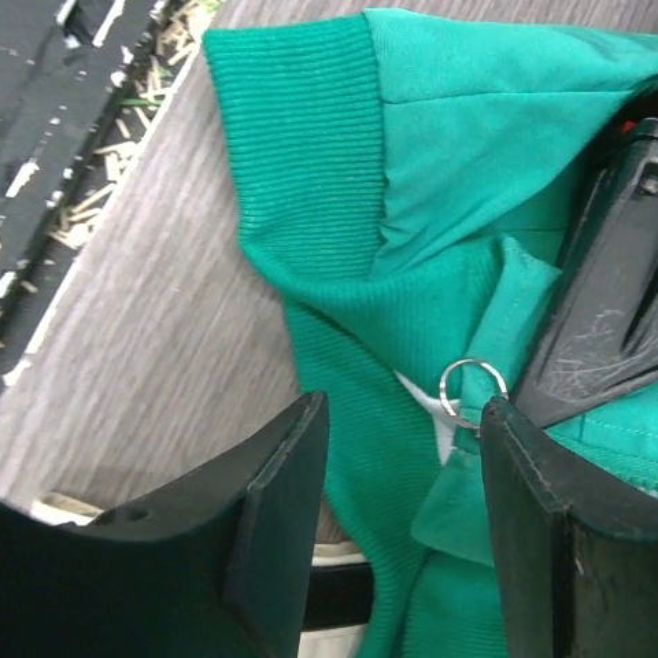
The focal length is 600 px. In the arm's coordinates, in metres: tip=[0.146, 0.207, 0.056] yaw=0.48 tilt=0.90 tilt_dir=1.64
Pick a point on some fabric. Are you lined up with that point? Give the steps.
Fabric: pixel (413, 122)
Spot straight below the gripper: (353, 389)
Offset right in the image ≈ 0.007 m
Offset up in the image ≈ 0.073 m
Image right, in the arm's axes = (cos(yaw), sin(yaw)) = (cos(0.48), sin(0.48)) = (0.887, 0.462)
Image up, in the arm's axes = (-sin(yaw), cos(yaw)) = (-0.462, 0.887)
Move = offset right × image right + offset up × image up = 0.007 × (0.887, 0.462) + 0.073 × (-0.462, 0.887) = (-0.028, 0.068) m
Target = tip + move = (0.146, 0.207) + (-0.028, 0.068) = (0.118, 0.275) m
Distance to move = √((-0.028)² + 0.068²) = 0.074 m
Lined up (within 0.02 m)? 0.074 ≥ 0.02, so no
